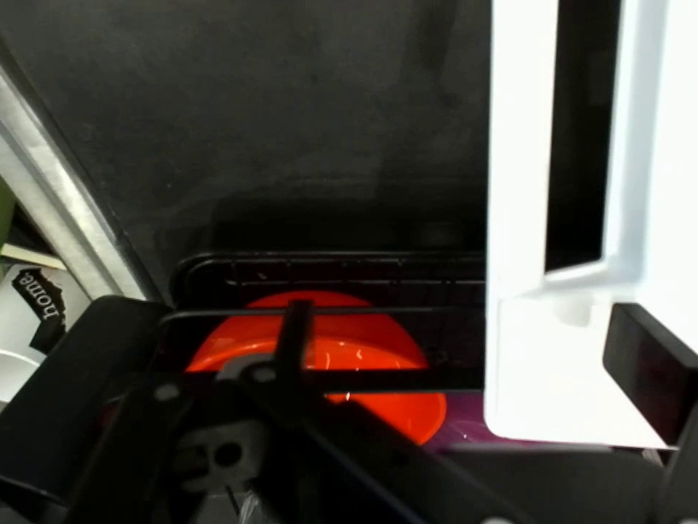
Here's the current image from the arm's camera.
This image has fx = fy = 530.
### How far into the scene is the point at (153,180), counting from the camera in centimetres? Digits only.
29

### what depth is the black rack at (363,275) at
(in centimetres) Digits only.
26

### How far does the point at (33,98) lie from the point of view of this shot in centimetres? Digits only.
25

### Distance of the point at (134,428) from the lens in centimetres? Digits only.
10

